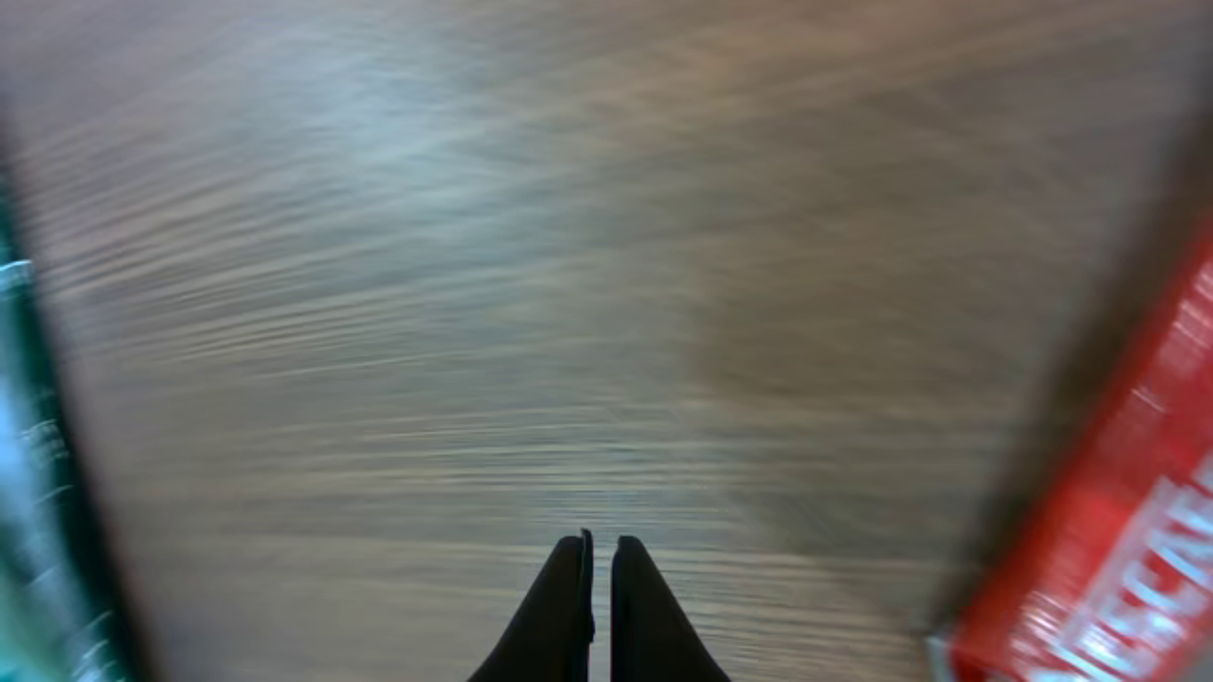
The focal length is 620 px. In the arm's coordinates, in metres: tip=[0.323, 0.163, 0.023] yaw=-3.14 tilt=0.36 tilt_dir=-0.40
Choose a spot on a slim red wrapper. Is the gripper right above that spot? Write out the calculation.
Slim red wrapper: at (1088, 609)
Where the gripper would land: (656, 465)
Offset right in the image: about 0.074 m
Offset up in the image: about -0.009 m
Image right, in the arm's axes = (cos(yaw), sin(yaw)) = (cos(-3.14), sin(-3.14)) = (-1.000, -0.002)
Image up, in the arm's axes = (-sin(yaw), cos(yaw)) = (0.002, -1.000)
Move = offset right * image right + offset up * image up = 0.074 * (-1.000, -0.002) + (-0.009) * (0.002, -1.000) = (-0.074, 0.009) m
Target = tip + move = (0.323, 0.163) + (-0.074, 0.009) = (0.249, 0.172) m
Length of the move = sqrt((-0.074)^2 + 0.009^2) = 0.075 m
Lined up (within 0.02 m)? 0.075 >= 0.02, so no
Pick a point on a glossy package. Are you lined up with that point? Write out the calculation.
Glossy package: at (65, 643)
Where the gripper would land: (656, 465)
Offset right in the image: about -0.192 m
Offset up in the image: about -0.093 m
Image right, in the arm's axes = (cos(yaw), sin(yaw)) = (cos(-3.14), sin(-3.14)) = (-1.000, -0.002)
Image up, in the arm's axes = (-sin(yaw), cos(yaw)) = (0.002, -1.000)
Move = offset right * image right + offset up * image up = -0.192 * (-1.000, -0.002) + (-0.093) * (0.002, -1.000) = (0.192, 0.093) m
Target = tip + move = (0.323, 0.163) + (0.192, 0.093) = (0.515, 0.256) m
Length of the move = sqrt(0.192^2 + 0.093^2) = 0.213 m
Lined up (within 0.02 m)? 0.213 >= 0.02, so no
